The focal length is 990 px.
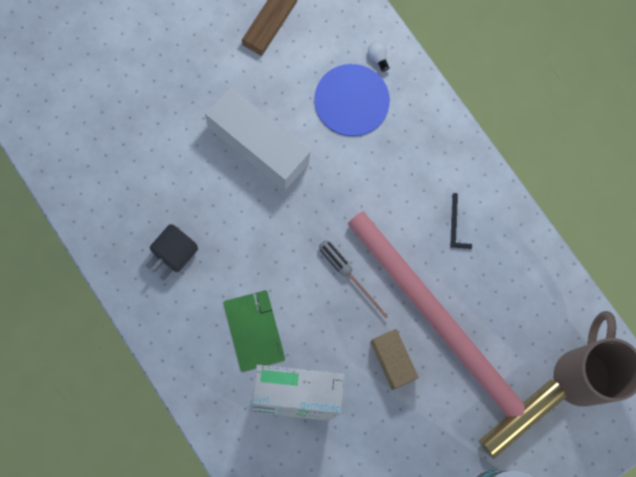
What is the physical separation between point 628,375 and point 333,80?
488 millimetres

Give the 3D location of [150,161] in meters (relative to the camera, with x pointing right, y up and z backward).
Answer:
(-0.202, 0.093, -1.190)

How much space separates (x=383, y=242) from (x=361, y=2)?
0.32 m

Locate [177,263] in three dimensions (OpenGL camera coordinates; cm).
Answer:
(-16.1, -2.9, -113.2)

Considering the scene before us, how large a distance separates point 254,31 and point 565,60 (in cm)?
92.9

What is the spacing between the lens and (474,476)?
1.12 meters

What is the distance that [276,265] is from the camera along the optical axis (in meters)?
1.17

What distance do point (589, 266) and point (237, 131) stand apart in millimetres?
943

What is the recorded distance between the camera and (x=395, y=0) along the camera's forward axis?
1956 millimetres

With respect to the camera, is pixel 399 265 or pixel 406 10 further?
pixel 406 10

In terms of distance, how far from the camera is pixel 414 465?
1127mm

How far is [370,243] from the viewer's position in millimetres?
1158

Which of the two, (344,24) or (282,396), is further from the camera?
(344,24)

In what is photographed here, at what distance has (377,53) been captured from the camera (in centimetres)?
121.1

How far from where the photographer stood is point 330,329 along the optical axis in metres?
1.16

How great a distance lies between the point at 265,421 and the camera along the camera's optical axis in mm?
1130

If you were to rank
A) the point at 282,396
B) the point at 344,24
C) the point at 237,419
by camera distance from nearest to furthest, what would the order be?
the point at 282,396 → the point at 237,419 → the point at 344,24
